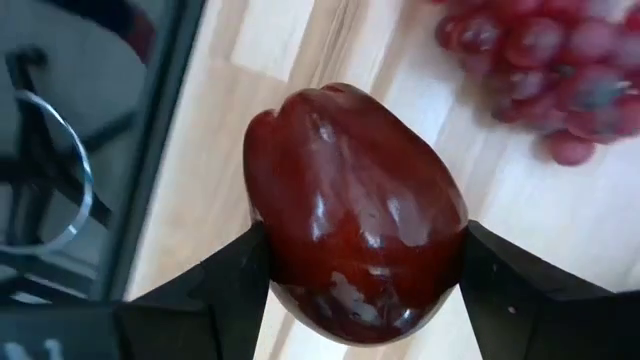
The estimated depth of the dark red fruit located at (x=350, y=214) from the camera is 96 millimetres.
Comparing the grapes located at (x=540, y=60) with the point at (x=494, y=179), the object at greater depth is the point at (x=494, y=179).
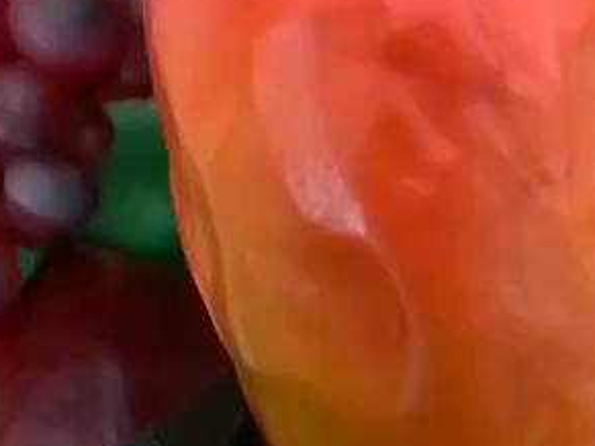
The estimated depth of the red-orange mango located at (x=426, y=256) from the camera is 61 millimetres.
